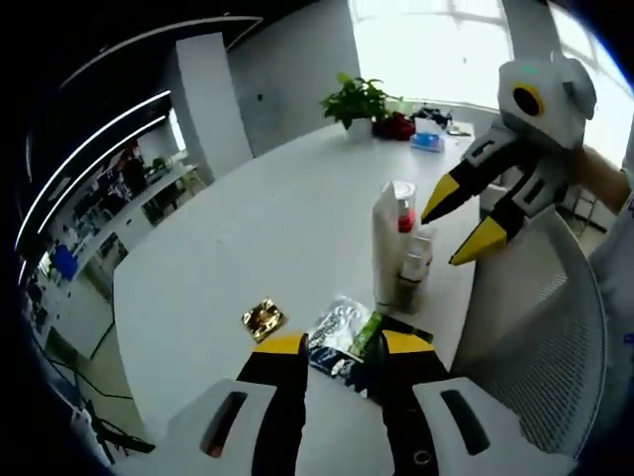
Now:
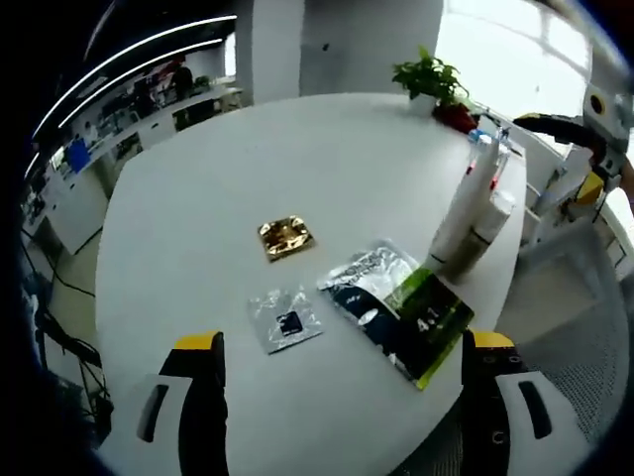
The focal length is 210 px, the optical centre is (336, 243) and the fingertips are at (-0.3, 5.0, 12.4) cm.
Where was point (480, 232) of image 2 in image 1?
[407, 275]
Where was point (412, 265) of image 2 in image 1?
[366, 313]
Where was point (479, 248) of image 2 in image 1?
[413, 287]
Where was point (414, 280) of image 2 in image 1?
[370, 326]
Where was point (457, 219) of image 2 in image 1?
[378, 270]
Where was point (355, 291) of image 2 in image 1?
[323, 350]
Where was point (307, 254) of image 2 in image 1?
[282, 330]
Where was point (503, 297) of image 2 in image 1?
[464, 311]
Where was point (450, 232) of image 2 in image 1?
[379, 282]
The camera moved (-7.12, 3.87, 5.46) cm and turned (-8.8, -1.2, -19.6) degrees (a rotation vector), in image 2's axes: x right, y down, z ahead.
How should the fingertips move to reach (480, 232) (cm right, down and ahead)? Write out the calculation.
In image 1: (407, 275)
Lens distortion: too large to triangulate
Depth by eye ≈ 17.3 cm
Right of the camera ≈ 14.4 cm
Down from the camera ≈ -1.1 cm
From the fingertips = (right, down, depth) - fingertips = (14.4, -1.1, 17.3) - (-0.3, 5.0, 12.4) = (14.7, -6.1, 4.9) cm
Between the fingers? no
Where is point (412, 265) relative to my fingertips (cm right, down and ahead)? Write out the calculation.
In image 1: (366, 313)
Lens distortion: small
Without the rotation = (366, 313) rotated by (8.8, 1.2, 19.6) degrees = (350, 286)
Disparity in x = 350 - 412 = -62 px
Pixels from centre = 350 - 336 = 14 px
Depth = (focal length × move right - pixels from centre × move ahead) / disparity = (210 × (-7.12) - 14 × 5.46) / (-62) = (-1495.2 - 76.44) / (-62) = -1571.64 / (-62) = 25.3 cm
Right of the camera ≈ 9.6 cm
Down from the camera ≈ 2.7 cm
From the fingertips = (right, down, depth) - fingertips = (9.6, 2.7, 25.3) - (-0.3, 5.0, 12.4) = (9.9, -2.3, 12.9) cm
Between the fingers? no
